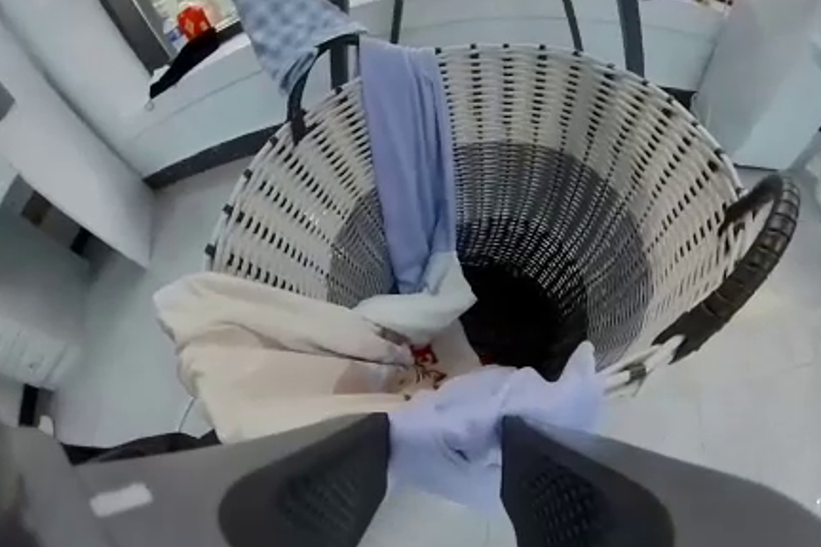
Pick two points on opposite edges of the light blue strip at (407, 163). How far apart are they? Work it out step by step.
True size ≈ 10.0 cm
Opposite edges: (375, 169), (452, 155)
Size in pixels = sqrt((452 - 375)^2 + (169 - 155)^2) = 78 px
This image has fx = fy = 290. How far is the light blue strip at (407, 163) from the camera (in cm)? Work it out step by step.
Distance from the camera = focal length * true size / size in pixels = 290 * 10.0 / 78 = 37.2 cm
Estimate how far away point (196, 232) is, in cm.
85.8
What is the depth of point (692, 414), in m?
0.43
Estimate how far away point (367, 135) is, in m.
0.31
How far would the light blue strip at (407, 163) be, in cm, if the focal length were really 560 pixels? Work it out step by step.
Distance from the camera = focal length * true size / size in pixels = 560 * 10.0 / 78 = 71.8 cm
